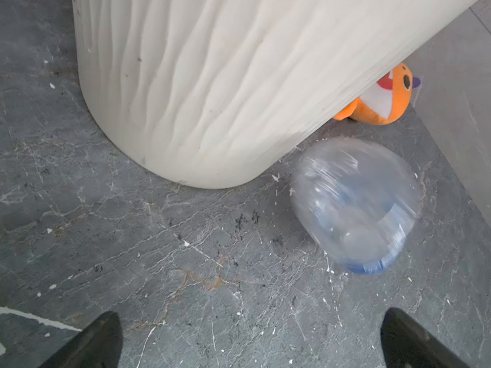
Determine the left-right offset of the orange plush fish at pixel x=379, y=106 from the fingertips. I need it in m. right 0.190 m
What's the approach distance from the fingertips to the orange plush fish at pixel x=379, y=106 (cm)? 32.9 cm
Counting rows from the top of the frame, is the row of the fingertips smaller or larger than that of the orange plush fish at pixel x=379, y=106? larger
